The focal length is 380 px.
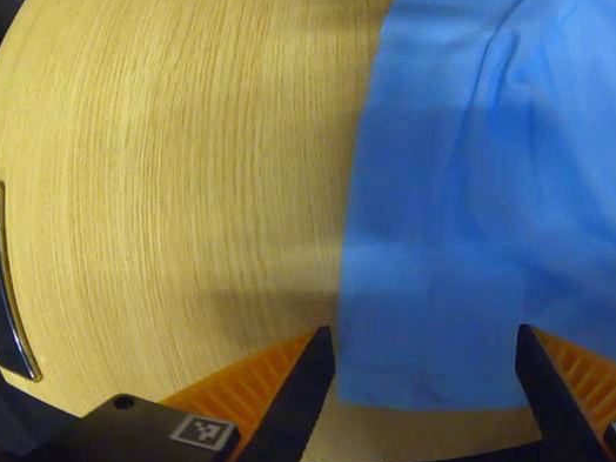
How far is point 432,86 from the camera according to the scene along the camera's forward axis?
0.162 metres

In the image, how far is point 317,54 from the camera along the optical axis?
0.177 metres

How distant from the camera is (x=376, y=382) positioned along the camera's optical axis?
0.580ft

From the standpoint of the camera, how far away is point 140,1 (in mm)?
209

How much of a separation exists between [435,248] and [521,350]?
2.59 inches

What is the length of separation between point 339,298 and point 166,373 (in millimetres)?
120

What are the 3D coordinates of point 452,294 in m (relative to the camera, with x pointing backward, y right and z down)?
(-0.165, 0.065, 0.035)

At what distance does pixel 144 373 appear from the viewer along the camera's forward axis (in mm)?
202

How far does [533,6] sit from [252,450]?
9.90 inches

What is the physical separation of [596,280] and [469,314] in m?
0.070

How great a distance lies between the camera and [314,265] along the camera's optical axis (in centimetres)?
17.8

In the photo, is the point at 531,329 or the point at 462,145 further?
the point at 462,145

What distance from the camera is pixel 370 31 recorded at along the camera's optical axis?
0.560 feet

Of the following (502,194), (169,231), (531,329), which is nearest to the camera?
(531,329)

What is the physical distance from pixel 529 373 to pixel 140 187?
0.695 ft

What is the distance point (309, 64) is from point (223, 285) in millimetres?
134

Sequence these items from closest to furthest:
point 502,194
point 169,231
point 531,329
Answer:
1. point 531,329
2. point 502,194
3. point 169,231

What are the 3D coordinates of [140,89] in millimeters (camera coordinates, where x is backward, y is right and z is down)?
(-201, -109, -89)

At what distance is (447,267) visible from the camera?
0.165m

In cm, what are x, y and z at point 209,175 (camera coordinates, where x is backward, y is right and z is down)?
(-18.8, -5.2, -3.0)

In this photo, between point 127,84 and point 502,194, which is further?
point 127,84

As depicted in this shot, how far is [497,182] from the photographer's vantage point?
0.513 feet
